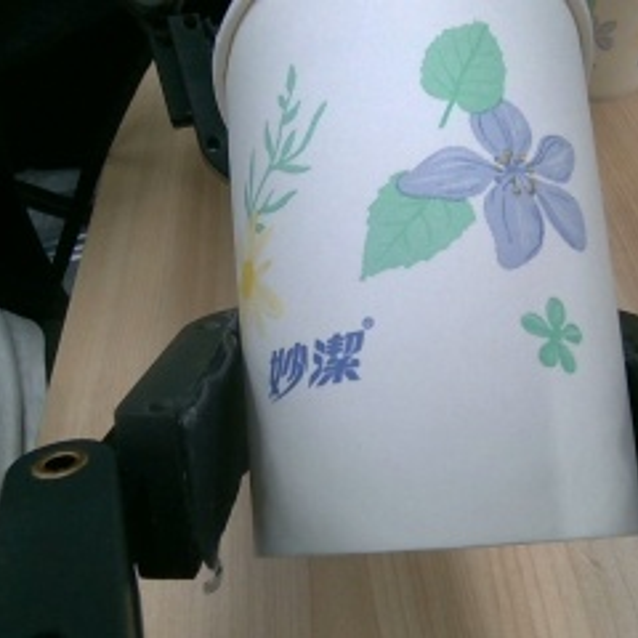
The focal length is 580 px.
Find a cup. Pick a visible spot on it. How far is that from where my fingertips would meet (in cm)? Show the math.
Where the fingertips would meet: at (416, 352), depth ≈ 11.2 cm
Cup: at (434, 240), depth ≈ 7.3 cm
Forward = object depth - fingertip depth = 7.3 - 11.2 = -3.9 cm
Right of the fingertips ≈ -0.1 cm
Down from the fingertips ≈ -1.6 cm
Distance = √(forward² + right² + down²) = √((-3.9)² + (-0.1)² + (-1.6)²) = 4.2 cm
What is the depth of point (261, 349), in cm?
8.2
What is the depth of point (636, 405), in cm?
8.3
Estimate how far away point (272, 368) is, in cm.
8.0
